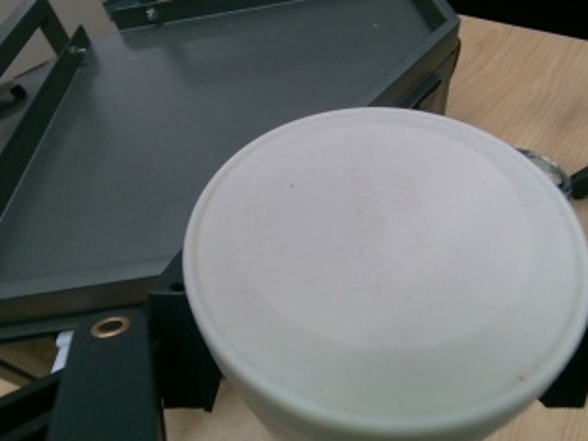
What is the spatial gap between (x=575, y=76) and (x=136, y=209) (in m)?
0.47

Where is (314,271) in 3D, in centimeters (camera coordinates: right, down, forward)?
(0.4, 0.9, 7.0)

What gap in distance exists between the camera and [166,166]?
0.827ft

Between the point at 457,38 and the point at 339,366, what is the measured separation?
283mm

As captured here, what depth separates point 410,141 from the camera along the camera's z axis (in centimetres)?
8.8

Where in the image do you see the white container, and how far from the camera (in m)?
(386, 278), 0.068 m

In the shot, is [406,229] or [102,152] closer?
[406,229]

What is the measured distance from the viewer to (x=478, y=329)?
0.200ft

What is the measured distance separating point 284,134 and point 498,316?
58 millimetres

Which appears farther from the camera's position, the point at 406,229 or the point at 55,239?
the point at 55,239

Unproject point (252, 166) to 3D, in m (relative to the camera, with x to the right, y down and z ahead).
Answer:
(-0.009, -0.012, 0.088)

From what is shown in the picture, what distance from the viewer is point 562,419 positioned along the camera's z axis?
0.22 meters

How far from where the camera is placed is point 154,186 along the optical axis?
9.52 inches

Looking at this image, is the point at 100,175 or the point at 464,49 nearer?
the point at 100,175

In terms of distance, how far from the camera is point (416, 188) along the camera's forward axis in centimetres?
8.0

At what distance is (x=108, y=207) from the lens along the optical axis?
237 mm

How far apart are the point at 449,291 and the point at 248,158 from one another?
0.05 meters

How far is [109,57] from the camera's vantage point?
35.1 cm

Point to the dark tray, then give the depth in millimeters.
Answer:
(151,166), 254 millimeters
